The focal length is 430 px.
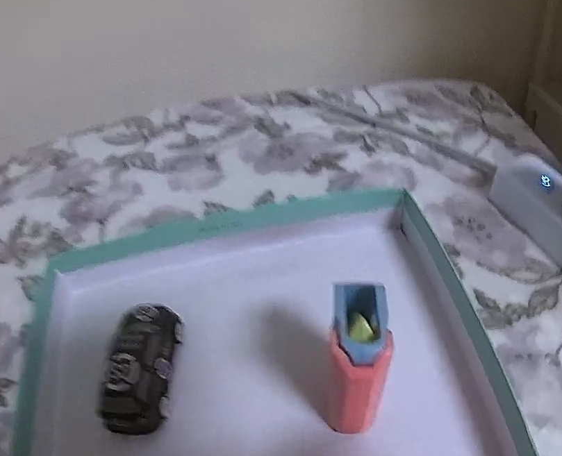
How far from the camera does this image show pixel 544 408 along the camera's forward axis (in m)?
0.176

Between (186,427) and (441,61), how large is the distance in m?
0.471

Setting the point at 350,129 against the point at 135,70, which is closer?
the point at 350,129

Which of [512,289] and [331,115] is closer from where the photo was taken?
[512,289]

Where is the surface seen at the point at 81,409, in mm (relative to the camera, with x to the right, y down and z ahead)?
(-109, 92, 198)

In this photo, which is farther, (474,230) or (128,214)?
(128,214)

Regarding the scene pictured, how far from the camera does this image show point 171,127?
16.20 inches

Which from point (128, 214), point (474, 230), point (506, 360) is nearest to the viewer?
point (506, 360)

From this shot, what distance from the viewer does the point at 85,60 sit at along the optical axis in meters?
0.415

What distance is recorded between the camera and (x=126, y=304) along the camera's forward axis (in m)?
0.249

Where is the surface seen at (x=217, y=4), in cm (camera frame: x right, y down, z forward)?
(-6.5, -24.1, 40.5)

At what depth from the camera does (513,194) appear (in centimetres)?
27.5

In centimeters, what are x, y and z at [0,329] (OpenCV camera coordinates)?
(-19.8, 5.8, 24.9)

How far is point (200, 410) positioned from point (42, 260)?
0.621ft

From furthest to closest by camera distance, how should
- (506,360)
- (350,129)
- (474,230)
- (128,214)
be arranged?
(350,129) > (128,214) > (474,230) > (506,360)

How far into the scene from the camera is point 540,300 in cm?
22.7

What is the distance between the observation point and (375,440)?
6.83 inches

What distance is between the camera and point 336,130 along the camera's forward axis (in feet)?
1.236

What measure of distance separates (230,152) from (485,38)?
343mm

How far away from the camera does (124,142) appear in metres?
0.404

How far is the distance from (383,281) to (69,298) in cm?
20.0

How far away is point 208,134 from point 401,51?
0.242 m

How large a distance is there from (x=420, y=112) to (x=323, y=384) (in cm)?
30.3
